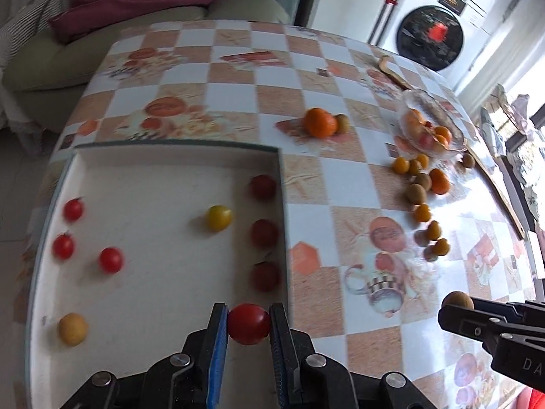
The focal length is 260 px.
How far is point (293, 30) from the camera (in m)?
0.387
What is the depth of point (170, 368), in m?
0.075
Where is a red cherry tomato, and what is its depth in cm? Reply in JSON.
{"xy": [249, 324], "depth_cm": 11.2}
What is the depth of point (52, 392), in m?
0.156
